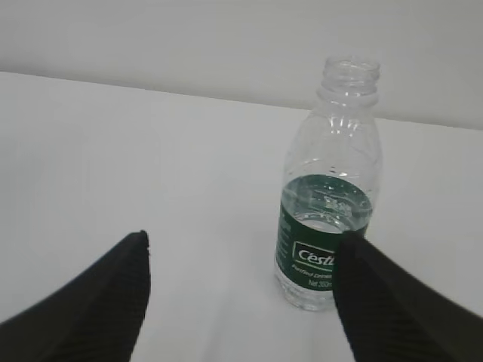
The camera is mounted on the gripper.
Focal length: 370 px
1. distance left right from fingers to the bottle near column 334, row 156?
0.054 meters right
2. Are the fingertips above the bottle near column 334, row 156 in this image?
no
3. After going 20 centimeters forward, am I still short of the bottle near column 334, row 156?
no
